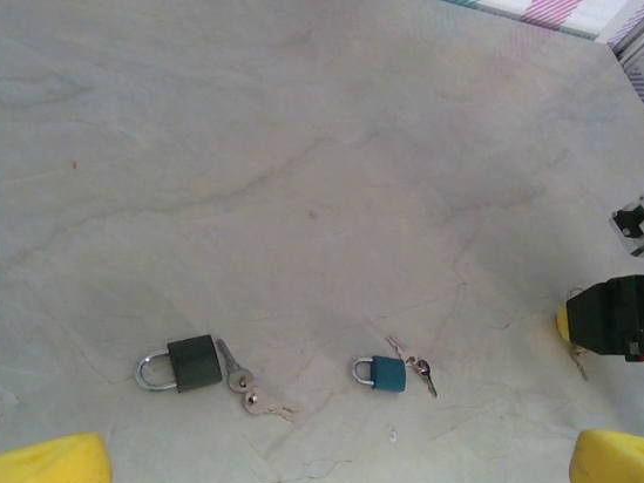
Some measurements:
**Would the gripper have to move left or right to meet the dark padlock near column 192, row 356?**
left

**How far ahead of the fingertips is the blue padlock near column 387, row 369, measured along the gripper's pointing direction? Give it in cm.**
20.9

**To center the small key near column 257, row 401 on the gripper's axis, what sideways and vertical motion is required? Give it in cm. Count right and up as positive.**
[-5.2, -13.2]

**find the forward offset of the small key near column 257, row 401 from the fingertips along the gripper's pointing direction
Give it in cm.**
17.1

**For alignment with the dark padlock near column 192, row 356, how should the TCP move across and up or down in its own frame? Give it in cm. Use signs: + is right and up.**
[-9.0, -9.7]

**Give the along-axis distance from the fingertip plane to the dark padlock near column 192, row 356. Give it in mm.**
172

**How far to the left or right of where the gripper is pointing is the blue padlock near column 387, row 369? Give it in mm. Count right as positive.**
38

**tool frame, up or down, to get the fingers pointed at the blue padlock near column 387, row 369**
down

